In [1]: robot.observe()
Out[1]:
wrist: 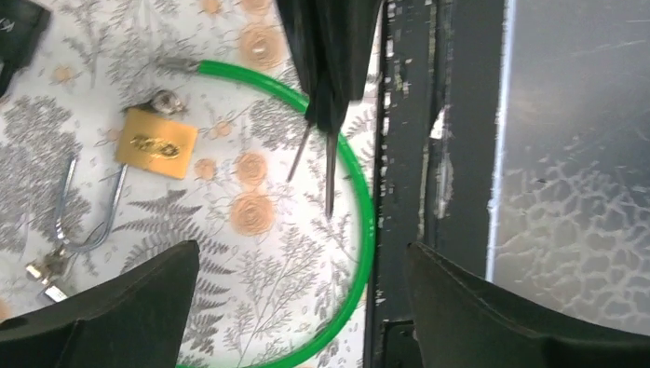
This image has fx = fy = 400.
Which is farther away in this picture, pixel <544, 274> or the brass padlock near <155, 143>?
Pixel <544, 274>.

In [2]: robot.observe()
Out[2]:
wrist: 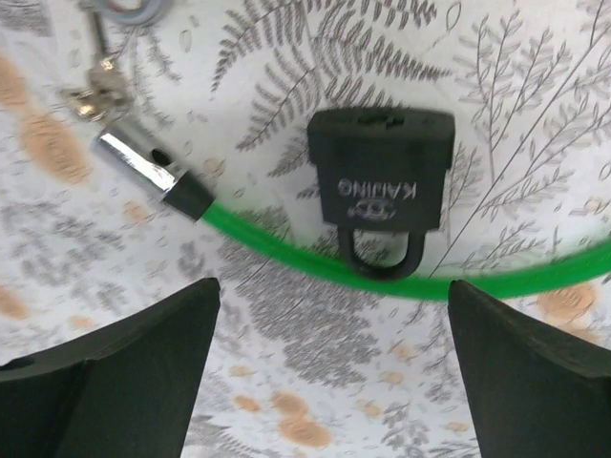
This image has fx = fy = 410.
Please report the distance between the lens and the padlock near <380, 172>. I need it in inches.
~6.2 inches.

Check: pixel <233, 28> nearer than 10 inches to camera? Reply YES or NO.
YES.

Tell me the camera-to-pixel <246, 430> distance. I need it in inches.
~14.6 inches.

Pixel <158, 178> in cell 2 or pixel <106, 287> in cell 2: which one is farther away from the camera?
Pixel <106, 287> in cell 2.

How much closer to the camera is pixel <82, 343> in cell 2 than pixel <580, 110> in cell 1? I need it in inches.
13.4 inches.

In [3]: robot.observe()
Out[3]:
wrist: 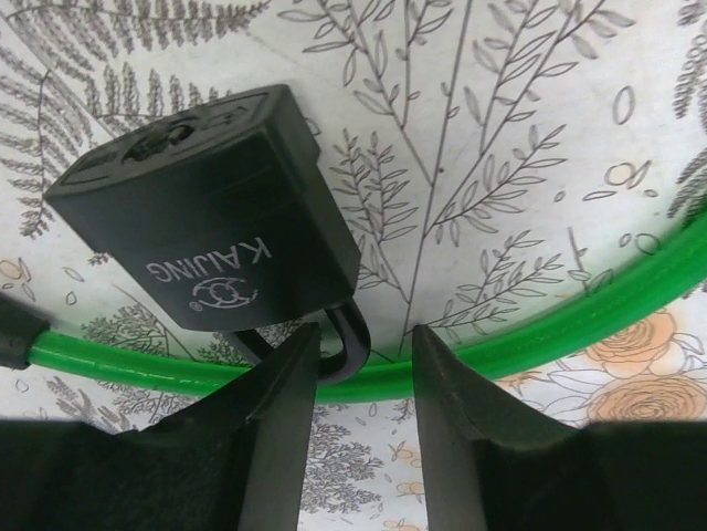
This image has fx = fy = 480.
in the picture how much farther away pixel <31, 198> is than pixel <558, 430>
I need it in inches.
~2.6 inches.

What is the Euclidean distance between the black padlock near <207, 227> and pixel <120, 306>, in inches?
~3.1 inches.

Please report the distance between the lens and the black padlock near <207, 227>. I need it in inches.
~3.9 inches.

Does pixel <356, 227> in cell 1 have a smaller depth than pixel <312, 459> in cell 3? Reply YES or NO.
NO.

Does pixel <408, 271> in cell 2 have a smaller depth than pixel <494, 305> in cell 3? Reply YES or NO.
NO.

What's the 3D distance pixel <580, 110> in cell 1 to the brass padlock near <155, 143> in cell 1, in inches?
~16.7 inches.

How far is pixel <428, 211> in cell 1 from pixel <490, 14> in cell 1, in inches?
~7.8 inches.

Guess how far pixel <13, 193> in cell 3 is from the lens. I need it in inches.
~5.3 inches.

